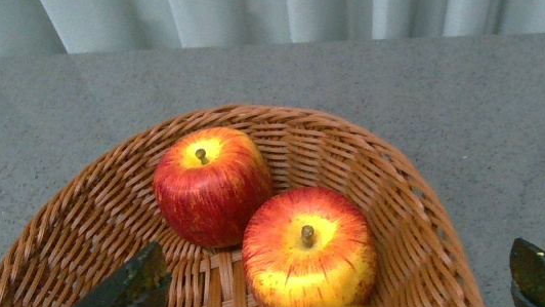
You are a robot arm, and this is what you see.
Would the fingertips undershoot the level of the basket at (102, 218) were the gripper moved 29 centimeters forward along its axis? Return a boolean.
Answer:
false
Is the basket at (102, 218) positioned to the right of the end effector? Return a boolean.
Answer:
false
